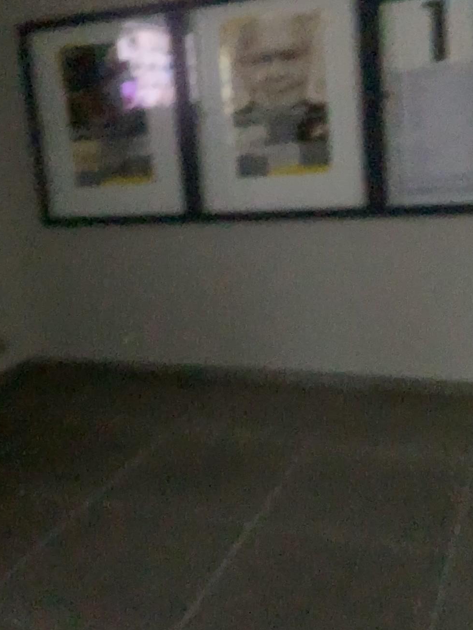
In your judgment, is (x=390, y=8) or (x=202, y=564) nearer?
(x=202, y=564)

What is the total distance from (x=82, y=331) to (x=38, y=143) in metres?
1.11

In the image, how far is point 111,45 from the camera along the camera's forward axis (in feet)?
13.1

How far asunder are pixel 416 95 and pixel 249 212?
1.01 meters

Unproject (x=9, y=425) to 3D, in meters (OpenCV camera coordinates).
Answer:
(-1.10, 0.54, 3.85)

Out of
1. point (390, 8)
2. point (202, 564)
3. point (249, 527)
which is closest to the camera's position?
point (202, 564)

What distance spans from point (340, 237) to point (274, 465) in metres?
1.22

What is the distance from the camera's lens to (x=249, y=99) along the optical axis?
151 inches

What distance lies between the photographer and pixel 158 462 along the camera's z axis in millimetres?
3355

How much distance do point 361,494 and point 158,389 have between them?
5.04 feet

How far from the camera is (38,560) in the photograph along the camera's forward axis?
2707 millimetres

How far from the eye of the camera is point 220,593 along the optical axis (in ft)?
8.04

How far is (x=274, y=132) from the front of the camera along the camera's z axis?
12.6 feet

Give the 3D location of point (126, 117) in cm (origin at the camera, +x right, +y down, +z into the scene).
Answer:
(-59, -105, 409)

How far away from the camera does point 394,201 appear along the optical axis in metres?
3.71

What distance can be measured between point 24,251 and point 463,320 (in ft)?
8.18

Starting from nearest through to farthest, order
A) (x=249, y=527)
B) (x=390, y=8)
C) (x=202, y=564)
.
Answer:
(x=202, y=564) < (x=249, y=527) < (x=390, y=8)

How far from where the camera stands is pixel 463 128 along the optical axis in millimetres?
3494

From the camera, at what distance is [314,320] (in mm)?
4018

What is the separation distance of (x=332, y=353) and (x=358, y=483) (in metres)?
1.07

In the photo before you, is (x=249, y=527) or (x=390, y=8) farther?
(x=390, y=8)

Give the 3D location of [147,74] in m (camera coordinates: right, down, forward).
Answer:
(-0.46, -1.25, 3.97)
